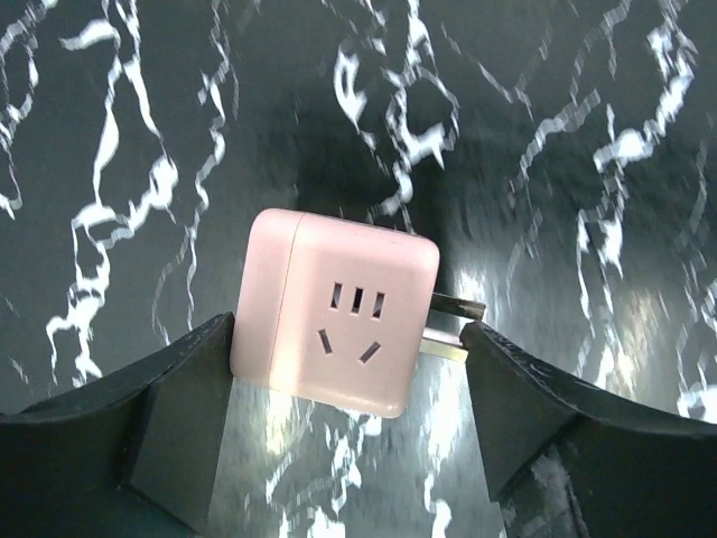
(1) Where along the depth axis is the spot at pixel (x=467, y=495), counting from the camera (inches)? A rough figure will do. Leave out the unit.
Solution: 4
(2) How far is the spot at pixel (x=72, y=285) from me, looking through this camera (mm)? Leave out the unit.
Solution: 197
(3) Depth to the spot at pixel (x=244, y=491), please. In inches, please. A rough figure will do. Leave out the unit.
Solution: 4
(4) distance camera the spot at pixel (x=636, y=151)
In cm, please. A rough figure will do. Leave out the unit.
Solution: 18
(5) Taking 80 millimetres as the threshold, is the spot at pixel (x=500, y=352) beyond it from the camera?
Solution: yes
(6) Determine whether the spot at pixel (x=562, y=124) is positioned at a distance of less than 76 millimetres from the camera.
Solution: no
